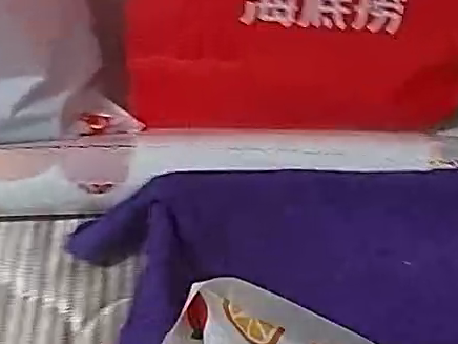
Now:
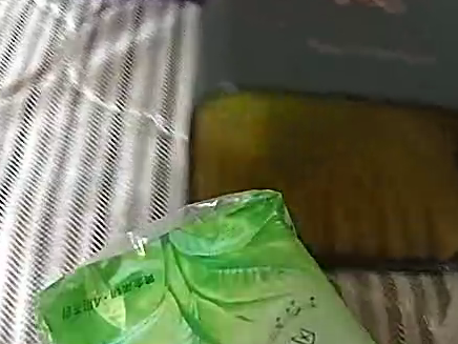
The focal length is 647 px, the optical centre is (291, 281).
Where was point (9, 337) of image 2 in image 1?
out of view
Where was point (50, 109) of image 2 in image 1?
out of view
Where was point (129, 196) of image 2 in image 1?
out of view
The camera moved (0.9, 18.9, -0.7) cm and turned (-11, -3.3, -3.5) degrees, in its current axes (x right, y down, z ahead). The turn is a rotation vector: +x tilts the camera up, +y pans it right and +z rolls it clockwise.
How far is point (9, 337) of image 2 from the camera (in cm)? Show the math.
Same point in image 1: out of view, so can't triangulate
Estimated depth ≈ 15.6 cm
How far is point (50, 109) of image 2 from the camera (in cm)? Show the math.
Same point in image 1: out of view, so can't triangulate
Estimated depth ≈ 20.0 cm
